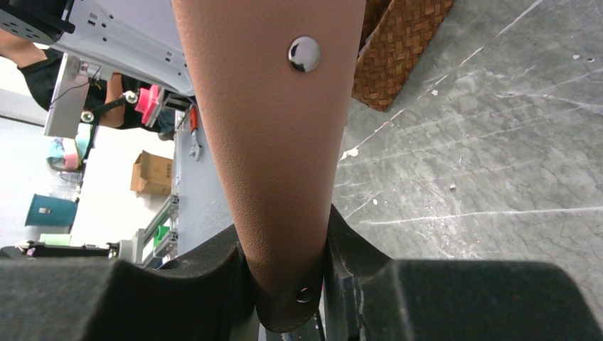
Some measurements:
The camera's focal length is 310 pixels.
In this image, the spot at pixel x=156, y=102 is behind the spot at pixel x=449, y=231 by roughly 1113 mm.
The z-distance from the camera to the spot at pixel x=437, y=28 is 357 mm.
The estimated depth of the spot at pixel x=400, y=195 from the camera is 349 mm.
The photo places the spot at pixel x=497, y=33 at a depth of 306 mm.
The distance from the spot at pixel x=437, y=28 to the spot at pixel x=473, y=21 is 40 mm.
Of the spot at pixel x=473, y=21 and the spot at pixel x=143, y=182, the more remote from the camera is the spot at pixel x=143, y=182.
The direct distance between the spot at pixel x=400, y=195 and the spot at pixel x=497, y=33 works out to 192 mm.
